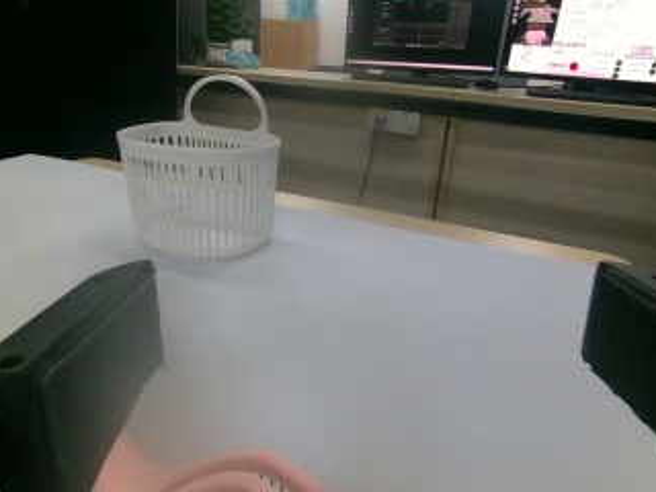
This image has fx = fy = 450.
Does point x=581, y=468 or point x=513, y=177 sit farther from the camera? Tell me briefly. Out of point x=581, y=468 and point x=513, y=177, the one further from the camera is point x=513, y=177.
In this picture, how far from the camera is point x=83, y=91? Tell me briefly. Seen from the camera, point x=83, y=91 lies at a depth of 1.46 metres.
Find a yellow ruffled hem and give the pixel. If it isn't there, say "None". None
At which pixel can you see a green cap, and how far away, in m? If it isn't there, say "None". None
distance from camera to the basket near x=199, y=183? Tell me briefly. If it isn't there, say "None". The basket near x=199, y=183 is at a depth of 0.34 metres.
